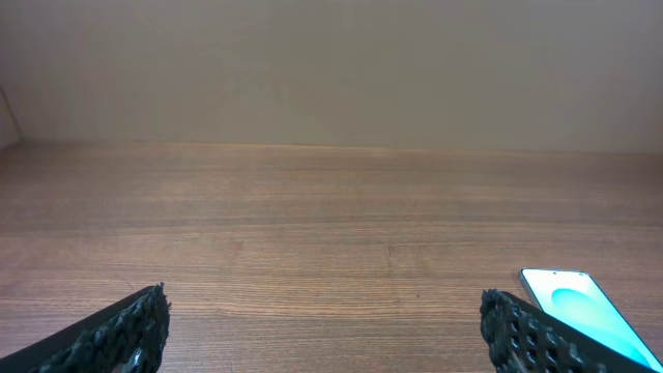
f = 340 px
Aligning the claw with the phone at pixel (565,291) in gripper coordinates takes 23 centimeters right and 16 centimeters down.
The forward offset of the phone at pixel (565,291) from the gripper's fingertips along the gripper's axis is 18 centimeters.
